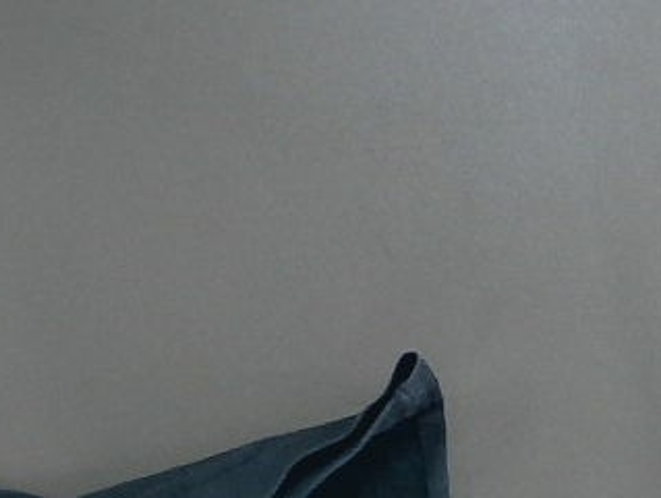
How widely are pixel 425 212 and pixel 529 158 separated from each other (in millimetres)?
36

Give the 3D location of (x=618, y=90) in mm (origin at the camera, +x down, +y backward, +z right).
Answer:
(-49, -297, 89)

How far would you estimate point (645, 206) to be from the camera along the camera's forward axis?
0.945ft

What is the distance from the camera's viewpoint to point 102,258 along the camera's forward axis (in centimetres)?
30.6

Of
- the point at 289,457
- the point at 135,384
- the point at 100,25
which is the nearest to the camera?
the point at 289,457

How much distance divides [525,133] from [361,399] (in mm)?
96

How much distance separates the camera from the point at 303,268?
0.976ft

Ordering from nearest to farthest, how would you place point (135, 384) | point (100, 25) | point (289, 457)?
point (289, 457) < point (135, 384) < point (100, 25)

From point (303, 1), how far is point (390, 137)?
54mm

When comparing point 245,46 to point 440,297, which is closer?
point 440,297

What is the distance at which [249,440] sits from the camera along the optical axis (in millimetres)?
288

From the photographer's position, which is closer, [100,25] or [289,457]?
[289,457]

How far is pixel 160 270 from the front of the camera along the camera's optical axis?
0.303 meters

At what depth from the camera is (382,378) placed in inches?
11.31

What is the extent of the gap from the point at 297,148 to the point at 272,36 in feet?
0.125

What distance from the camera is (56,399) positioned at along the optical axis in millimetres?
299

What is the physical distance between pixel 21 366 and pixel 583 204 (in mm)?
181

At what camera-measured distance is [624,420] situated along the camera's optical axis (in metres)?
0.275

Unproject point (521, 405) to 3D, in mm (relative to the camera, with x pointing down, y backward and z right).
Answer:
(46, -280, 57)

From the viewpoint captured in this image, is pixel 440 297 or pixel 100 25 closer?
pixel 440 297

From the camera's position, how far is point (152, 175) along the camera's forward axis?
310 millimetres

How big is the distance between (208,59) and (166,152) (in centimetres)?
3.3

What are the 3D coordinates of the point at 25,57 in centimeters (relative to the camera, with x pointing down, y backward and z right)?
(-6.2, -32.3, -9.9)
